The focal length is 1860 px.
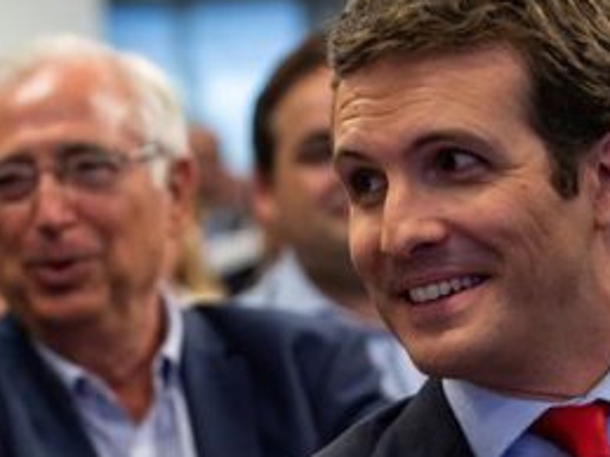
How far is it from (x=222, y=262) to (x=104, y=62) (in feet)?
13.3

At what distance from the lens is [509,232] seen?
1.74 metres

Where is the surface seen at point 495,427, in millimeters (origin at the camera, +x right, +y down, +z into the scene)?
(176, 185, 1751)

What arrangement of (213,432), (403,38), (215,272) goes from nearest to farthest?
(403,38) → (213,432) → (215,272)

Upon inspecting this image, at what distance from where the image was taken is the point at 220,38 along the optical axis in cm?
1483

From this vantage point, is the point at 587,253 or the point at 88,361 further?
the point at 88,361

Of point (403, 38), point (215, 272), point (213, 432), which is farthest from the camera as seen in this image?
point (215, 272)

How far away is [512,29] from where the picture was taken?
1.77 metres

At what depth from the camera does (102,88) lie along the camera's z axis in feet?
8.68

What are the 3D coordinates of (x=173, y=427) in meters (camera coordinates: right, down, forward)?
(-0.18, 0.27, 2.50)

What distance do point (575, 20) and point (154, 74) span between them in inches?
43.0

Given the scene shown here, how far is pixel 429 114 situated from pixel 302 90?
1.89 m

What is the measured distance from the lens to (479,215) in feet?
5.70

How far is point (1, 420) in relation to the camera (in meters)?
2.33

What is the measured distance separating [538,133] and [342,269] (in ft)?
6.06

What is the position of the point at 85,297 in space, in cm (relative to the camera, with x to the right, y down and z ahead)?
(-29, 9, 250)

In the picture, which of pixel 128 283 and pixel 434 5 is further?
pixel 128 283

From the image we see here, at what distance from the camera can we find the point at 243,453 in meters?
2.44

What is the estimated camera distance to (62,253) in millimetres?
2523

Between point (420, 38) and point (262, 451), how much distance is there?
0.86 meters

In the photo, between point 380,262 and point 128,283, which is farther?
point 128,283

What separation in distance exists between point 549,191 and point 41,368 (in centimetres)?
91

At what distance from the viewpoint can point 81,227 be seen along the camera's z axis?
254 cm
